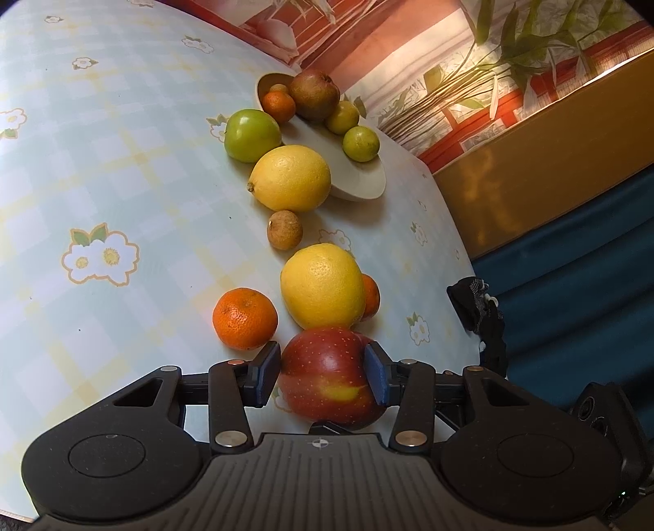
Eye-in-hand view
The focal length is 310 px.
Tell me the distance from the viewpoint to the big yellow citrus. (Unit: millimetres) Return JSON.
Answer:
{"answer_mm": 183}
Tell me the distance from the viewpoint to the beige plate. (Unit: millimetres) Return JSON.
Answer:
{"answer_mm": 358}
Tell me the distance from the viewpoint to the small brown fruit. (Unit: millimetres) Return JSON.
Answer:
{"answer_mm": 214}
Tell me the distance from the viewpoint to the red apple at pixel (327, 380). (Unit: millimetres) Return JSON.
Answer:
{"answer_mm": 140}
Tell me the distance from the viewpoint to the black strap. (Unit: millimetres) Return JSON.
Answer:
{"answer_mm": 432}
Tell me the distance from the viewpoint to the lemon. (Unit: millimetres) Return JSON.
Answer:
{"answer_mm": 208}
